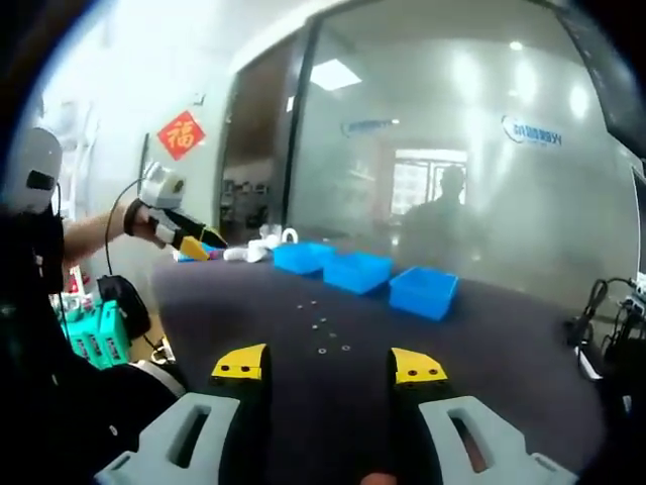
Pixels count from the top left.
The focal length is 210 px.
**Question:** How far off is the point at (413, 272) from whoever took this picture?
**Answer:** 19.3 in, roughly.

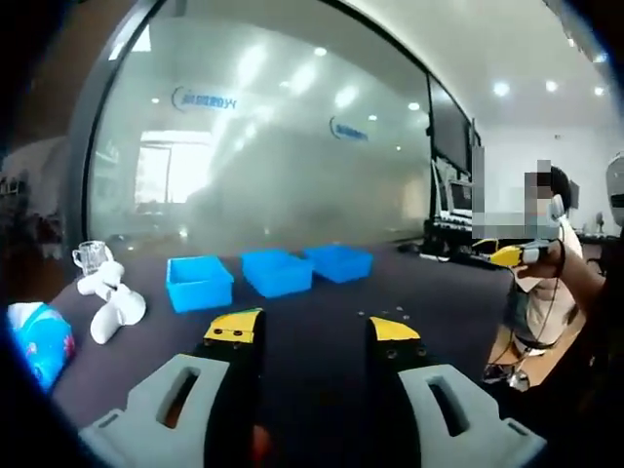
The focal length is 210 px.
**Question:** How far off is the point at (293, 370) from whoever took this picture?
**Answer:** 7.3 in, roughly.

